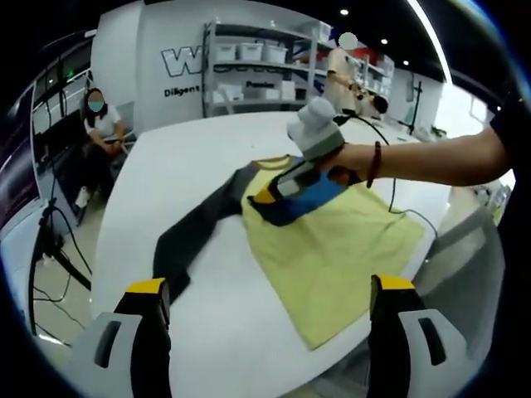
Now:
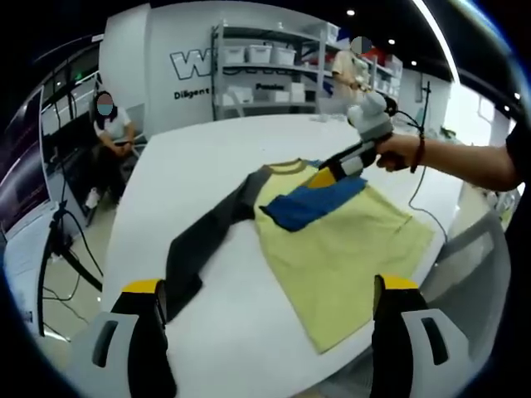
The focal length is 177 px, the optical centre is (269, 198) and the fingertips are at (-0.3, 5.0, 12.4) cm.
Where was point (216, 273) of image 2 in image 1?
[204, 268]
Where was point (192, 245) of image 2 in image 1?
[180, 240]
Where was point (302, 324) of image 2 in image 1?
[292, 320]
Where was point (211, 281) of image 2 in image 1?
[200, 277]
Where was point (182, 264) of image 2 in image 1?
[169, 261]
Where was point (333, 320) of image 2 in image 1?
[324, 316]
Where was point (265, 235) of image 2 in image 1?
[252, 231]
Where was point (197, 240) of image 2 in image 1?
[185, 235]
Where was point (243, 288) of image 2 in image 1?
[231, 283]
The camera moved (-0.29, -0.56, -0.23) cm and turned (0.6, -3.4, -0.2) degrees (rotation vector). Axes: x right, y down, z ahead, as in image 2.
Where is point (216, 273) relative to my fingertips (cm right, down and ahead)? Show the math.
Match in image 1: (204, 268)
Lens distortion: small
Corrected for the turn = (204, 268) rotated by (-0.6, 3.4, 0.2) degrees = (215, 269)
Shift in y = 269 - 273 = -4 px, too small to triangulate
Depth by eye ≈ 23.7 cm
Right of the camera ≈ -7.8 cm
Down from the camera ≈ 11.0 cm
Offset = (right, down, depth) - fingertips = (-7.8, 11.0, 23.7) - (-0.3, 5.0, 12.4) = (-7.5, 6.0, 11.3) cm
Between the fingers? no
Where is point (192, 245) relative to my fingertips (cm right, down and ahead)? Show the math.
Match in image 1: (180, 240)
Lens distortion: too large to triangulate
Depth by eye ≈ 26.4 cm
Right of the camera ≈ -12.5 cm
Down from the camera ≈ 7.6 cm
Offset = (right, down, depth) - fingertips = (-12.5, 7.6, 26.4) - (-0.3, 5.0, 12.4) = (-12.2, 2.6, 14.0) cm
Between the fingers? no
